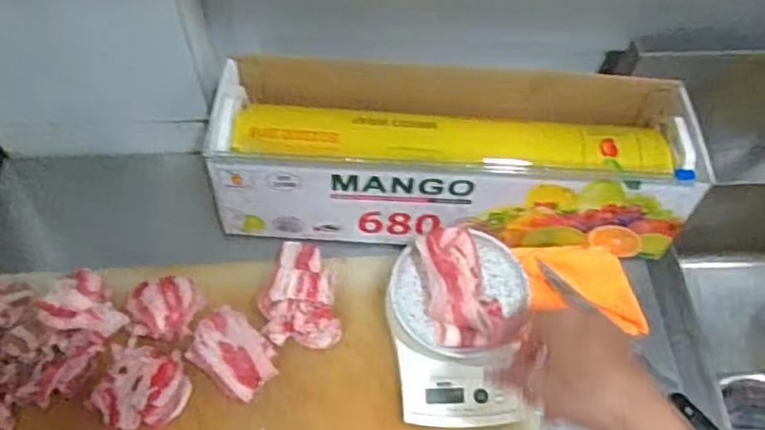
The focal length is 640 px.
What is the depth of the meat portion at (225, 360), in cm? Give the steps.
Edge pixels: (198, 320), (263, 385)
Real size ≈ 9.0 cm
Size in pixels = √((263 - 198)² + (385 - 320)²) = 92 px
Distance = focal length · real size / size in pixels = 640 · 9.0 / 92 = 62.6 cm
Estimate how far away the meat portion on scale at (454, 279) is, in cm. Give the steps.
Edge pixels: (436, 227), (476, 346)
Real size ≈ 12.2 cm
Size in pixels = √((476 - 436)² + (346 - 227)²) = 126 px
Distance = focal length · real size / size in pixels = 640 · 12.2 / 126 = 62.0 cm
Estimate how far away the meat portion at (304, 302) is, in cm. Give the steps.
Edge pixels: (302, 242), (302, 345)
Real size ≈ 10.6 cm
Size in pixels = 345 - 242 = 103 px
Distance = focal length · real size / size in pixels = 640 · 10.6 / 103 = 65.9 cm
